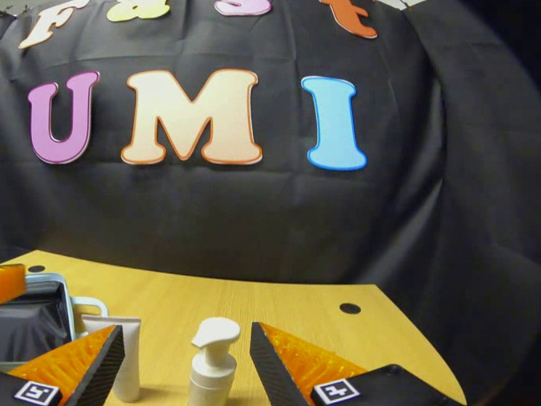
Prompt: Could you estimate how far the smooth white pump bottle at 211,372 is from the camera?
(A) 30.6 centimeters
(B) 18.6 centimeters
Response: (B)

Prompt: Measure point 269,162 to the smooth white pump bottle at 211,372, straight line.
(A) 99.8 centimeters
(B) 53.0 centimeters
(C) 187.7 centimeters
Response: (B)

Prompt: Depth of point 118,282 from the viewer?
(A) 51.7 centimeters
(B) 111.4 centimeters
Response: (A)

Prompt: How much distance separates the camera from point 167,190?
(A) 60.8 centimeters
(B) 30.5 centimeters
(C) 121.1 centimeters
Response: (A)

Prompt: For the log: distance between point 167,190 and point 290,234?
(A) 18.8 centimeters
(B) 33.8 centimeters
(C) 5.8 centimeters
(D) 10.4 centimeters
Response: (B)

